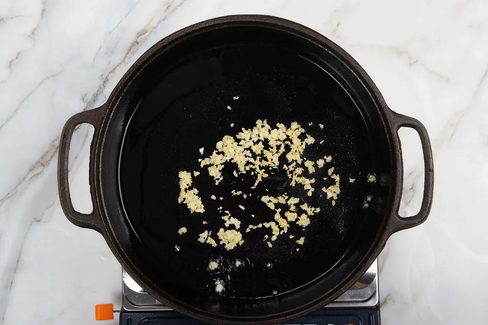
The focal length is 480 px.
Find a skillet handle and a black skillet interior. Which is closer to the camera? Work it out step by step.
Skillet handle: at (63, 169), depth ≈ 45.9 cm
Black skillet interior: at (203, 121), depth ≈ 52.7 cm
Comparison: 45.9 < 52.7
Answer: skillet handle
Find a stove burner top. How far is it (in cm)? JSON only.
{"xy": [345, 301], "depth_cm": 50.7}
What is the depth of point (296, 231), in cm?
52.7
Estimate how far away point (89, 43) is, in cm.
55.7
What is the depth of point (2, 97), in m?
0.560
